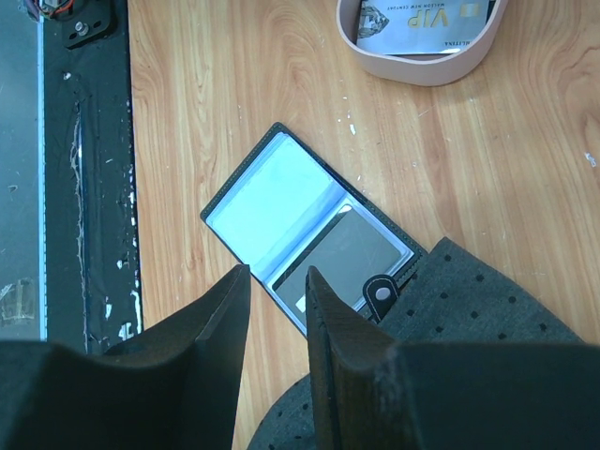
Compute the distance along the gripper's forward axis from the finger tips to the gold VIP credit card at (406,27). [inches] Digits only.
8.0
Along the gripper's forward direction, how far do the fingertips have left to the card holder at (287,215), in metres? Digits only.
0.121
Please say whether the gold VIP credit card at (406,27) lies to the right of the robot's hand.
yes
